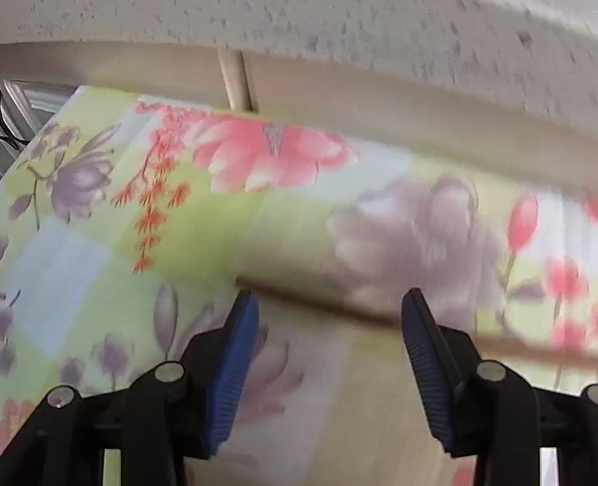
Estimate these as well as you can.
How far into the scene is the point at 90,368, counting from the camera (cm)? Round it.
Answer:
14 cm
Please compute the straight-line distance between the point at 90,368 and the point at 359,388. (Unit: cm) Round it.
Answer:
11 cm
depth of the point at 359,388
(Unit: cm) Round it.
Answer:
13 cm
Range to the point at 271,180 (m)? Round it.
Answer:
0.18 m
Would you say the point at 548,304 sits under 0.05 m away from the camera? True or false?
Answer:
False
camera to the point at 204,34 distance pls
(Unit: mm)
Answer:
134 mm
